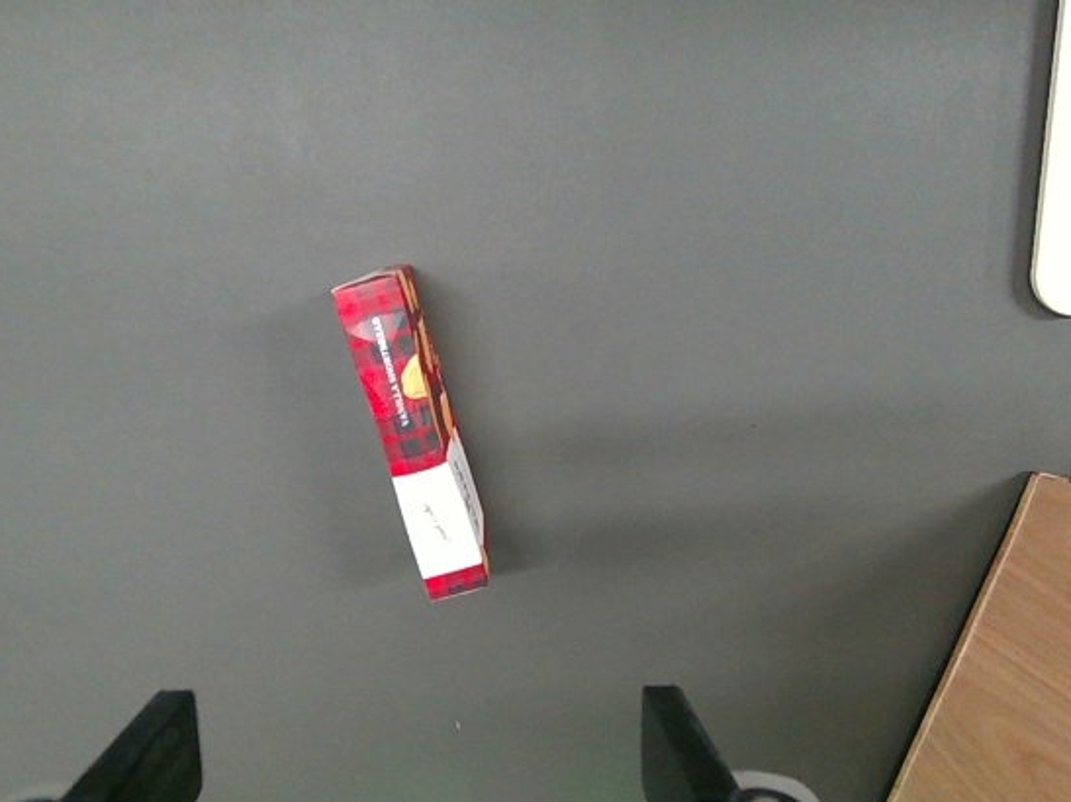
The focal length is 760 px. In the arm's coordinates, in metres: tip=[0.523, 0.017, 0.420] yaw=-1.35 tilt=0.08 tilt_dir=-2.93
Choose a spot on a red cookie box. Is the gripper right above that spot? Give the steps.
Red cookie box: pixel (412, 431)
Spot straight below the gripper: (450, 382)
Gap right in the picture: about -0.023 m
Gap up in the picture: about -0.015 m
Picture right, in the arm's axes = (cos(yaw), sin(yaw)) = (cos(-1.35), sin(-1.35)) = (0.219, -0.976)
Picture up, in the arm's axes = (-sin(yaw), cos(yaw)) = (0.976, 0.219)
Move = gap right * picture right + gap up * picture up = -0.023 * (0.219, -0.976) + (-0.015) * (0.976, 0.219) = (-0.020, 0.019) m
Goal = tip + move = (0.523, 0.017) + (-0.020, 0.019) = (0.503, 0.036) m
Length of the move = sqrt((-0.020)^2 + 0.019^2) = 0.028 m
Lined up (within 0.02 m)? 0.028 >= 0.02, so no
